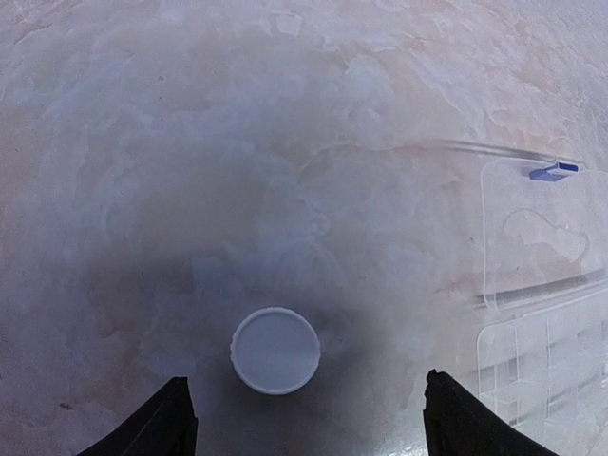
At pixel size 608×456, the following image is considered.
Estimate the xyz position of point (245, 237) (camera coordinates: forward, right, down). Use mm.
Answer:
(123, -22, 3)

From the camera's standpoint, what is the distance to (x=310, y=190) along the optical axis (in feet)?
0.433

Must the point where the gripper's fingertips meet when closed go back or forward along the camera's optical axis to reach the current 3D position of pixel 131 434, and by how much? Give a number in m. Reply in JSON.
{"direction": "back", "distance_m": 0.034}

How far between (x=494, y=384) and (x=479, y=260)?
0.058 m

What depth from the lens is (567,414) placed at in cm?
12.7

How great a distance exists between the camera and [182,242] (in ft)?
0.390

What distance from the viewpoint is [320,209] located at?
0.131 m

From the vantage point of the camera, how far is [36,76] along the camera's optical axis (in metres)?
0.124

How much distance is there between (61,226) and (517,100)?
0.252 metres

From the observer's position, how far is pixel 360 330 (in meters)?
0.122

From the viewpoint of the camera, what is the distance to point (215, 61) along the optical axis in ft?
0.460

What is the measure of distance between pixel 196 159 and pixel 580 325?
8.60 inches

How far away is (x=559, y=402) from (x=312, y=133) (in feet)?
0.626

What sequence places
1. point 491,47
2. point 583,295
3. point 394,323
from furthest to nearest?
point 491,47, point 583,295, point 394,323

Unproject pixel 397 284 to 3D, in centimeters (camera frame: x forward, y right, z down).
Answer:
(12.9, 3.7, 2.2)

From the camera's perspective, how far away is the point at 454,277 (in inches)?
5.26

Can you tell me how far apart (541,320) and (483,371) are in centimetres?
4.6

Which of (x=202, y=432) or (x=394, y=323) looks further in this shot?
(x=394, y=323)

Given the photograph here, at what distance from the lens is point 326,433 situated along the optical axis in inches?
4.33

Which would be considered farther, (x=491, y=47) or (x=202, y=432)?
(x=491, y=47)

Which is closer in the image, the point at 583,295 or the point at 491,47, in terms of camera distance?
the point at 583,295

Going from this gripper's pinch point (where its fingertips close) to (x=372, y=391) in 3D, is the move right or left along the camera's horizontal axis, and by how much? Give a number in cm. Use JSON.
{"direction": "right", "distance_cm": 2.5}

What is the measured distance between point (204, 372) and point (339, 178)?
0.300 feet

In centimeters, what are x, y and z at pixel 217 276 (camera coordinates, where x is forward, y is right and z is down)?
(11.8, -3.2, 1.7)

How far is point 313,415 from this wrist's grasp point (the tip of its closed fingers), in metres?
0.025

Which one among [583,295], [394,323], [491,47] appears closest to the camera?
[394,323]

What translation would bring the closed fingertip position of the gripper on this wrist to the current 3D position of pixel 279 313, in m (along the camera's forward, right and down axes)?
(0.013, -0.009, -0.023)
